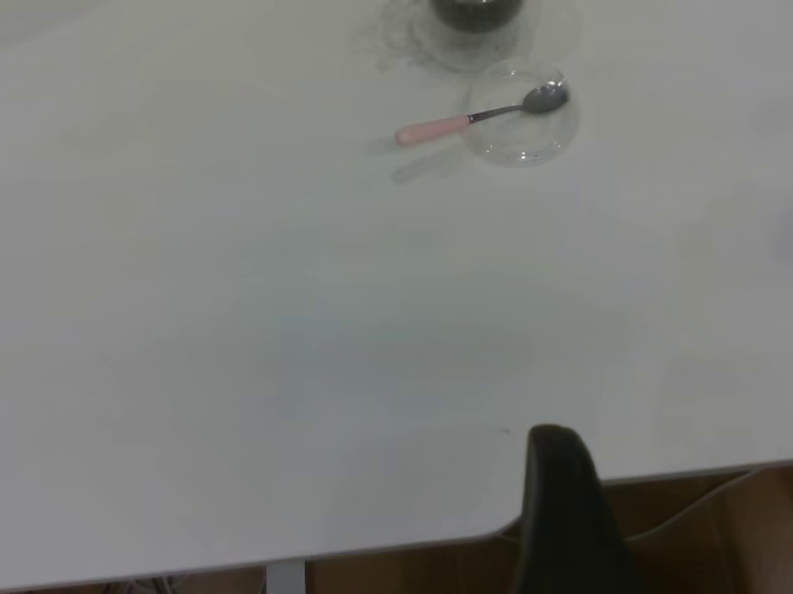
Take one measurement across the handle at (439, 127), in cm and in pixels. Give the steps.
Real size ≈ 5.6 cm
Endpoints: (395, 139), (469, 120)
Size in pixels = √((469 - 395)² + (139 - 120)²) = 76 px
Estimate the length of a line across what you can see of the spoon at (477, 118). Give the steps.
Real size ≈ 13.2 cm
Endpoints: (399, 143), (567, 91)
Size in pixels = √((567 - 399)² + (143 - 91)²) = 176 px
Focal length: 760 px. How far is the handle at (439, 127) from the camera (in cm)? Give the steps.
Distance = focal length · real size / size in pixels = 760 · 5.6 / 76 = 56.0 cm
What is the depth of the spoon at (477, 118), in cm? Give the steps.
Distance = focal length · real size / size in pixels = 760 · 13.2 / 176 = 57.0 cm
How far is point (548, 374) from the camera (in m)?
0.48
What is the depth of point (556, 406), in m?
0.47
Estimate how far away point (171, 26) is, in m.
0.63
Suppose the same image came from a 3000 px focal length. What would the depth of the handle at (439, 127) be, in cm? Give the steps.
Distance = focal length · real size / size in pixels = 3000 · 5.6 / 76 = 221.1 cm
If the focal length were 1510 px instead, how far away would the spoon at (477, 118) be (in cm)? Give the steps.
Distance = focal length · real size / size in pixels = 1510 · 13.2 / 176 = 113.2 cm
